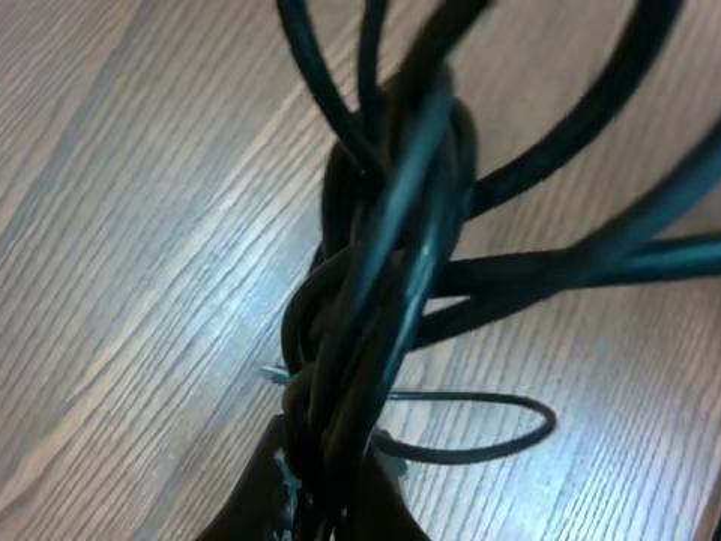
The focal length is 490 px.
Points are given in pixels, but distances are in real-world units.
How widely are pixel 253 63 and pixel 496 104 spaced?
0.551 ft

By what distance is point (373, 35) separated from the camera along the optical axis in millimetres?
334

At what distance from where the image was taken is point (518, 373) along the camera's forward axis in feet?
1.01

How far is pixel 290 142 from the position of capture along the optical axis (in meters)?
0.31

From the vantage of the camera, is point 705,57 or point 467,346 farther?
point 705,57

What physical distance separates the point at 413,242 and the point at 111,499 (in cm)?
26.9

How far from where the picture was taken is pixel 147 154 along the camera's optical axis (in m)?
0.30

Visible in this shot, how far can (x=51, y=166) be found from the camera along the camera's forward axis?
288 millimetres

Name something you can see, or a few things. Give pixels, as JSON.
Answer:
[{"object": "cables", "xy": [380, 301]}]

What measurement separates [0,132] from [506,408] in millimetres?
356

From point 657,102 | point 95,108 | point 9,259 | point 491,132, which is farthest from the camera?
point 657,102

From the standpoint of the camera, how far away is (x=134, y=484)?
0.859 feet

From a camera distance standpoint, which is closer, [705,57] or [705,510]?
[705,510]

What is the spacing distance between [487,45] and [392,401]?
0.833 feet

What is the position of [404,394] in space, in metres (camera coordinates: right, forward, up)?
(0.026, 0.295, -0.074)

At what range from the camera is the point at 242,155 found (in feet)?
1.01

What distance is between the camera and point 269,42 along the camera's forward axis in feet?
1.07

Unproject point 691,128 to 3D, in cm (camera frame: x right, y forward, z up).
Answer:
(23.6, 36.2, 10.1)
